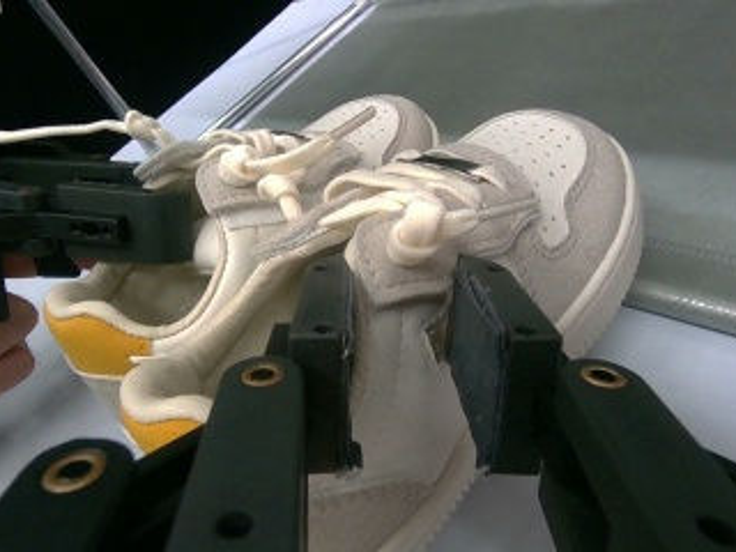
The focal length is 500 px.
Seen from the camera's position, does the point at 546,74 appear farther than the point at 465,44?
No

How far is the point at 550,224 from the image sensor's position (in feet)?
0.40

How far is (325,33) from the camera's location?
1.476 feet

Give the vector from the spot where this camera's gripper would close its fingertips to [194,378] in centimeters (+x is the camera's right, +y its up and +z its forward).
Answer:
(-4.6, -1.7, 0.2)

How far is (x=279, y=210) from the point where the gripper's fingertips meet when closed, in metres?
0.04

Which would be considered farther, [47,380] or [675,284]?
[47,380]

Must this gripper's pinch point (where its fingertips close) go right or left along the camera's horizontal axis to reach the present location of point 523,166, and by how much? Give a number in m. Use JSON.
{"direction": "right", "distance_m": 0.036}

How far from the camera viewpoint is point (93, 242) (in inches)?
6.09

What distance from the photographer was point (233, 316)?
0.379 feet

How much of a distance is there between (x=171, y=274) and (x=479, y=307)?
12.5 cm

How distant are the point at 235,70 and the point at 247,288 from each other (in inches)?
17.25

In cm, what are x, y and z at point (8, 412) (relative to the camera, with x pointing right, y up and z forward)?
(-19.2, -7.3, 25.9)

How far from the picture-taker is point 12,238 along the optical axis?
0.15 meters

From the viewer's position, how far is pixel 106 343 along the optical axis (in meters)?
0.15

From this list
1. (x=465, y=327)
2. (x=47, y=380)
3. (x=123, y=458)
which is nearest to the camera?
(x=123, y=458)

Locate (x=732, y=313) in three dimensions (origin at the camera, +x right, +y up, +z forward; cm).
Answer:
(10.7, -1.1, 14.9)

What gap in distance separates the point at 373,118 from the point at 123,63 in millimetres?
999

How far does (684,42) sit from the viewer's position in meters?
0.25

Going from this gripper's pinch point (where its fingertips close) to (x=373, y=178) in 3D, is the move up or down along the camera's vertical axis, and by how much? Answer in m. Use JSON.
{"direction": "up", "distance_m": 0.028}

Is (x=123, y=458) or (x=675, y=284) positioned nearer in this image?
(x=123, y=458)

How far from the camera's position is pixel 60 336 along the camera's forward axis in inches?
5.97

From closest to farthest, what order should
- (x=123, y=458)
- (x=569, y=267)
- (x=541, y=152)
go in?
(x=123, y=458) < (x=569, y=267) < (x=541, y=152)

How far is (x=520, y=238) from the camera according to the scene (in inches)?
4.57

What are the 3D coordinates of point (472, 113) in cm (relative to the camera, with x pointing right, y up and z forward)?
(5.7, 8.9, 27.6)

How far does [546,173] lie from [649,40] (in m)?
0.19

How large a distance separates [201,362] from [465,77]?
0.26 meters

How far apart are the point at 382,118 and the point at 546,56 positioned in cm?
16.1
